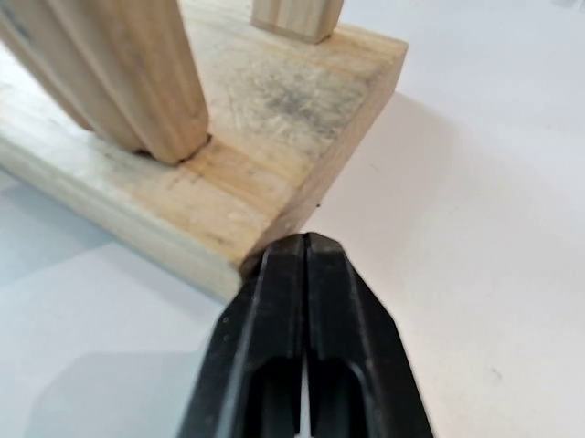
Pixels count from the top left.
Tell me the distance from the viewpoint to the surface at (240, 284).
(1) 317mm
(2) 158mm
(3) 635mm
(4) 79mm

(4)

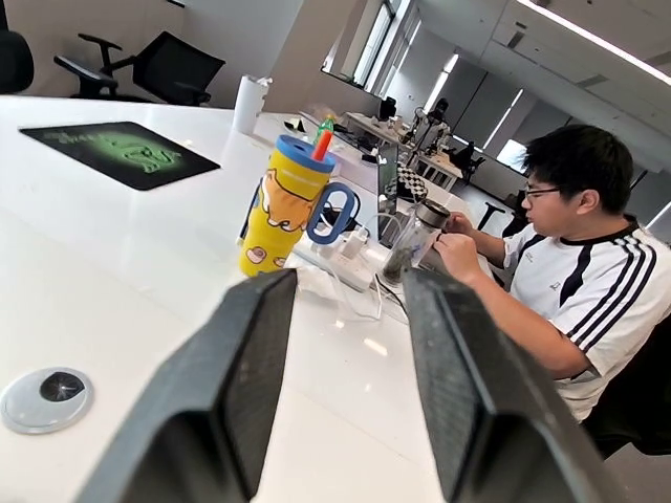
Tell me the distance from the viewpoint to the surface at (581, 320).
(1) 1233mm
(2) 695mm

(2)

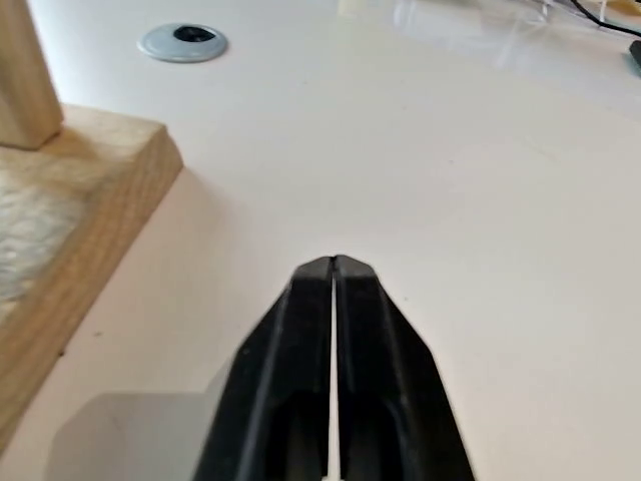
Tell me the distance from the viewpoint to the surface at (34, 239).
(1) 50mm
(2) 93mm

(2)

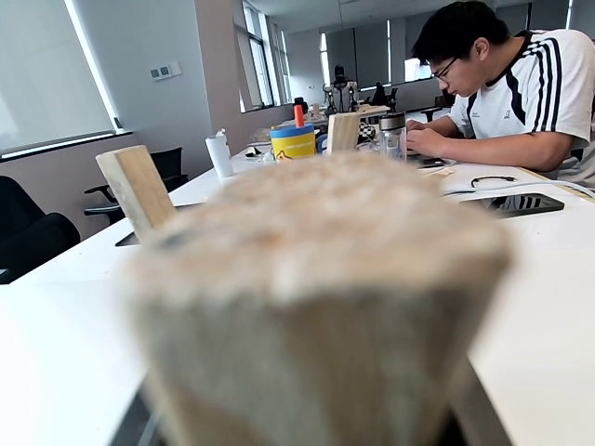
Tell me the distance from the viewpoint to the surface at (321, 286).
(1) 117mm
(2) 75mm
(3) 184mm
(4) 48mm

(4)

